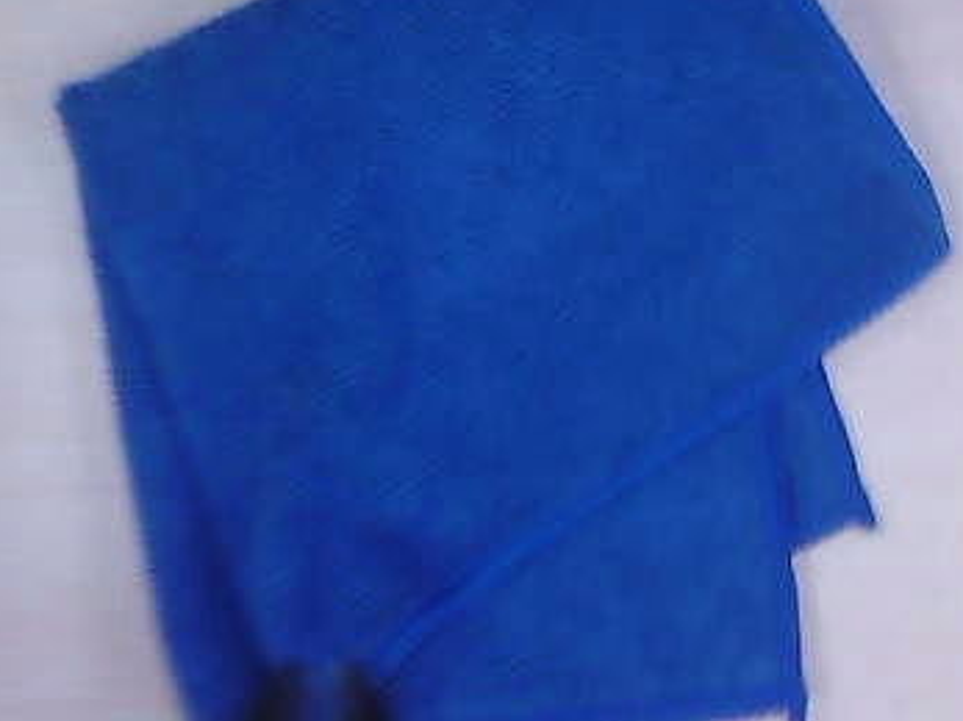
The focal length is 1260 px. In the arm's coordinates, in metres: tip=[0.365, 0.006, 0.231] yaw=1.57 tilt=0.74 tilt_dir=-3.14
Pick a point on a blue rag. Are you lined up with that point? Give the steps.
Blue rag: pixel (492, 317)
Where the gripper would land if it went straight down: (409, 515)
Error right in the image ≈ 0.018 m
Error up in the image ≈ 0.043 m
Image right, in the arm's axes = (cos(yaw), sin(yaw)) = (cos(1.57), sin(1.57)) = (0.001, 1.000)
Image up, in the arm's axes = (-sin(yaw), cos(yaw)) = (-1.000, 0.001)
Move = error right × image right + error up × image up = 0.018 × (0.001, 1.000) + 0.043 × (-1.000, 0.001) = (-0.043, 0.018) m
New position = tip + move = (0.365, 0.006) + (-0.043, 0.018) = (0.322, 0.024) m
Distance to move = √((-0.043)² + 0.018²) = 0.047 m
Lined up (within 0.02 m)? 0.047 ≥ 0.02, so no
